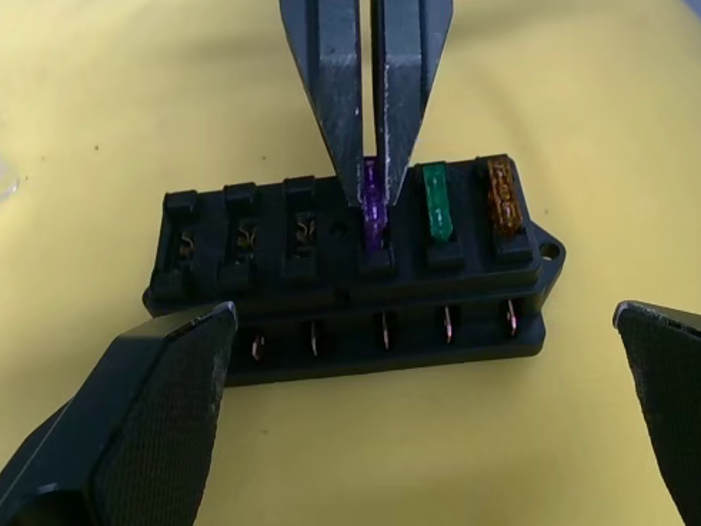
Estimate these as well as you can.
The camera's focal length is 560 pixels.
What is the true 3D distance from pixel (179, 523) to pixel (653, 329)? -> Around 7.7 centimeters.
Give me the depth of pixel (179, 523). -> Around 7.5 centimeters.
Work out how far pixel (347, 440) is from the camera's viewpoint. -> Around 13.8 centimeters.
